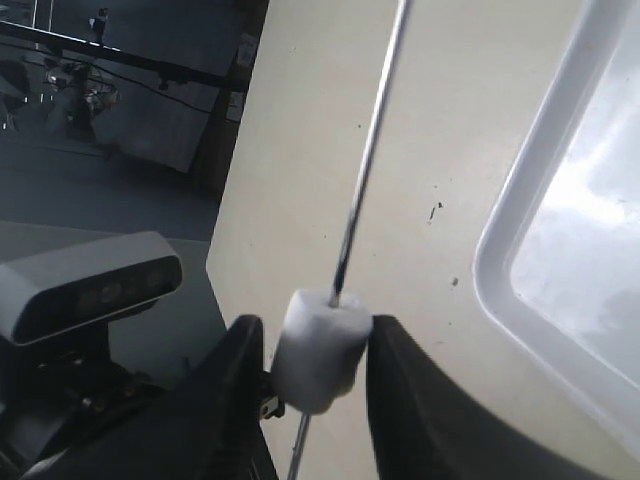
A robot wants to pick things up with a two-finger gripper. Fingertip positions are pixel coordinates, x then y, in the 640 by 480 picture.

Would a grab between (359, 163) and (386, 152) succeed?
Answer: Yes

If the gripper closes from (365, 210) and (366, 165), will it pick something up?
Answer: No

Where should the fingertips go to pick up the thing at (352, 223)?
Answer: [[354, 188], [378, 186]]

